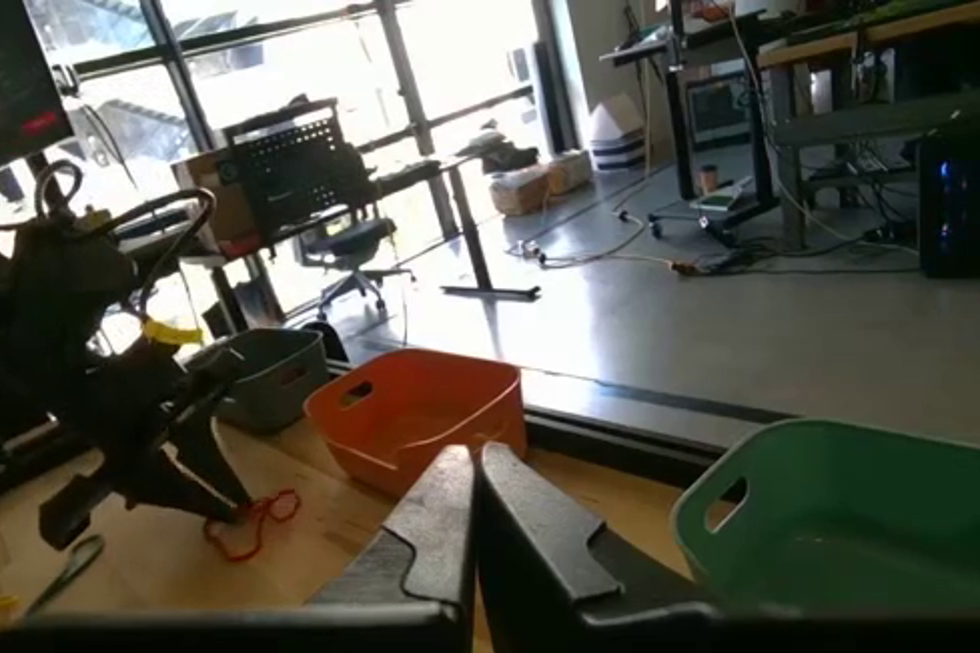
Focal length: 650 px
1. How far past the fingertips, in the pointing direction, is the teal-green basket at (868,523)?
5.5 inches.
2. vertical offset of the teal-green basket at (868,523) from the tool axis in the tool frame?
Down 4.2 inches.
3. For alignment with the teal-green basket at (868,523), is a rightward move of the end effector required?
Yes.
